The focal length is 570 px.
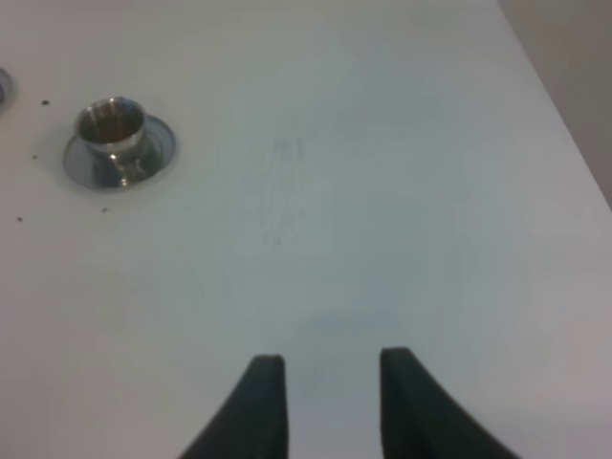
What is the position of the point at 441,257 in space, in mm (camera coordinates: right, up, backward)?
(110, -20, -463)

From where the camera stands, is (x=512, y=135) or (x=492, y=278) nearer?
(x=492, y=278)

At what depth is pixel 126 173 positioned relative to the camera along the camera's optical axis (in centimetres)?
51.1

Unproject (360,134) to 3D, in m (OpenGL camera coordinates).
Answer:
(0.054, 0.096, -0.557)

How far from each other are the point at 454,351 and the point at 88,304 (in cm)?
27.3

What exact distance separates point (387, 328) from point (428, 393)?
33.1cm

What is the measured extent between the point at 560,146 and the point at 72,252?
0.444 m

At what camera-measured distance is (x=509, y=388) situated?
0.392m

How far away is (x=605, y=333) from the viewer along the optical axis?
0.418 metres

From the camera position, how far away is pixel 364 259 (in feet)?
1.516

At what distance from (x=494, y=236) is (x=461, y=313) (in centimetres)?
8.3

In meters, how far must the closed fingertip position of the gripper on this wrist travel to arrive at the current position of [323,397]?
0.282

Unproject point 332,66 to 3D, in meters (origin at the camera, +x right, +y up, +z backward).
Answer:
(0.031, 0.180, -0.625)

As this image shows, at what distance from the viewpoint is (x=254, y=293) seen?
443 mm

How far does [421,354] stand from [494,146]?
23.5 cm

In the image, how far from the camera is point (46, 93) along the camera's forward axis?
23.62 inches

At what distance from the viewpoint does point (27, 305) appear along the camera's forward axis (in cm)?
44.0

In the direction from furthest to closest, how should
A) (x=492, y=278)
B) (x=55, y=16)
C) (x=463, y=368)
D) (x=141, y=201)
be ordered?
(x=55, y=16) → (x=141, y=201) → (x=492, y=278) → (x=463, y=368)

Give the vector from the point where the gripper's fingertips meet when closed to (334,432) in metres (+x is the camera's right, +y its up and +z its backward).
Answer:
(0.015, -0.098, -0.255)

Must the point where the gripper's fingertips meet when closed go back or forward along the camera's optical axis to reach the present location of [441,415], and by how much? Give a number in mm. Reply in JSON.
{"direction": "back", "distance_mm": 31}

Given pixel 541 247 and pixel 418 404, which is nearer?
pixel 418 404

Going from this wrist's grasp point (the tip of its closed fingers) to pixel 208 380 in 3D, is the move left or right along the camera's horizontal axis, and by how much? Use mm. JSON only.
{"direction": "left", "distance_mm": 70}

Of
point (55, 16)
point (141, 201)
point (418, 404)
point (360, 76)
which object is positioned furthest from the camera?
point (55, 16)

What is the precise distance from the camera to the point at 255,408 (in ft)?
0.304

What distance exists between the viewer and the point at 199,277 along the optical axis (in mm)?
454

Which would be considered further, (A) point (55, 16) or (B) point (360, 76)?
(A) point (55, 16)

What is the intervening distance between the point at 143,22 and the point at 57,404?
0.466 m
